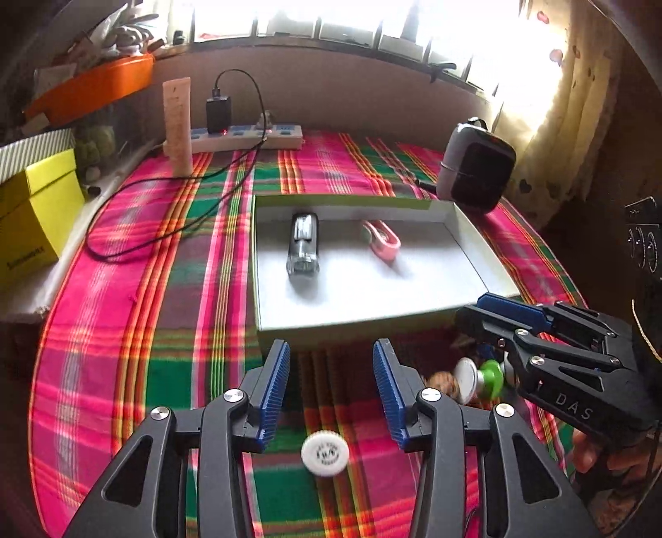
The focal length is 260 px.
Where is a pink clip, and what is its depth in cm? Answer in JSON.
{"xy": [383, 242], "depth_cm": 23.4}
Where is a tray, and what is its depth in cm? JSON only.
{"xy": [352, 321], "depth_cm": 15.3}
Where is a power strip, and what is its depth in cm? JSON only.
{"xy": [248, 137], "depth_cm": 36.2}
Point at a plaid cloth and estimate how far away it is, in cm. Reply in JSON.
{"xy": [165, 257], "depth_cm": 20.7}
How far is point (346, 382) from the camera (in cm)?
16.5
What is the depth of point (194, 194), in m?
0.273
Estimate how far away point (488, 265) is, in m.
0.242
